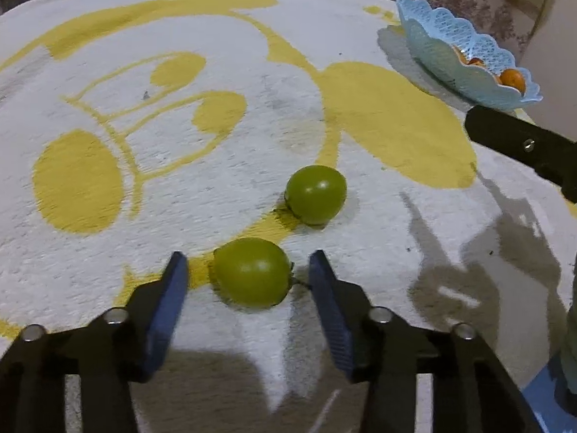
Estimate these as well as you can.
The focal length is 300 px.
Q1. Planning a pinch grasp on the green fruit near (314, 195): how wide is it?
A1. 2.9 cm

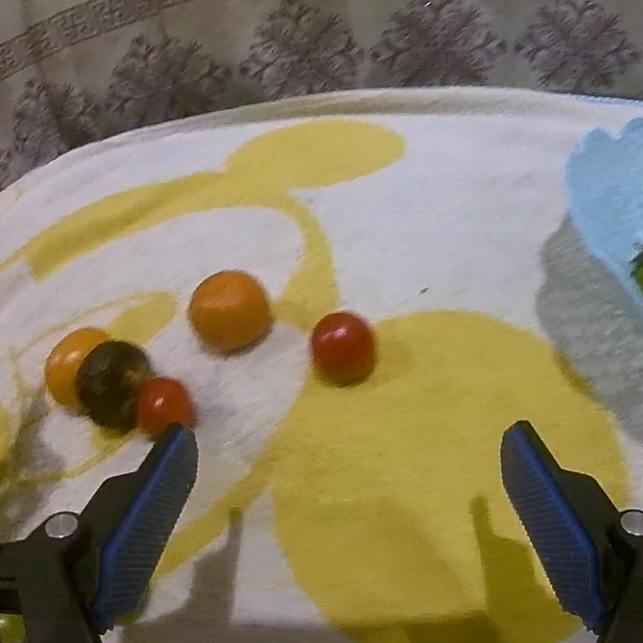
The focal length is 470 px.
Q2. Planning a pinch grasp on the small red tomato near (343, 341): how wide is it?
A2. 2.6 cm

